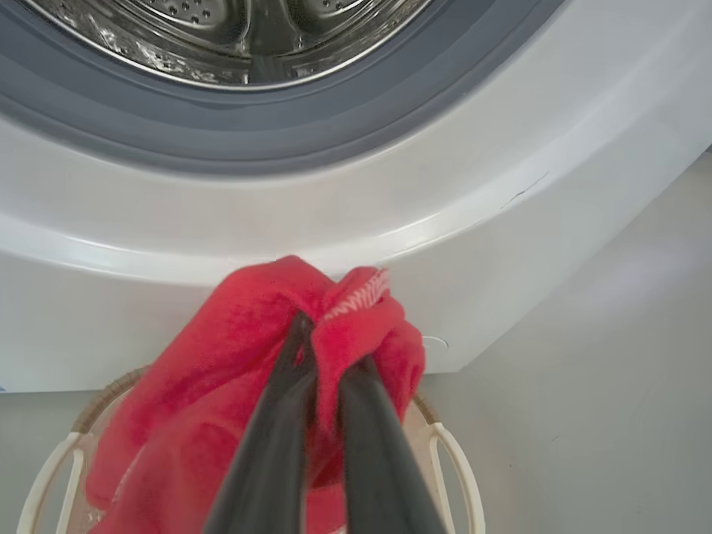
Q1. Estimate the camera's range to pixel 7,175.
(1) 15.9 cm (2) 10.6 cm
A1. 1

Q2. So is pixel 551,357 further from the camera than 24 cm, would you say?
(1) Yes (2) No
A2. 1

Q3. Pixel 518,43 is how far from the camera?
(1) 11.4 cm (2) 16.6 cm
A3. 2

Q4. Distance of pixel 603,412 from the lens?
(1) 28.0 cm (2) 8.2 cm (3) 15.2 cm (4) 51.8 cm
A4. 4

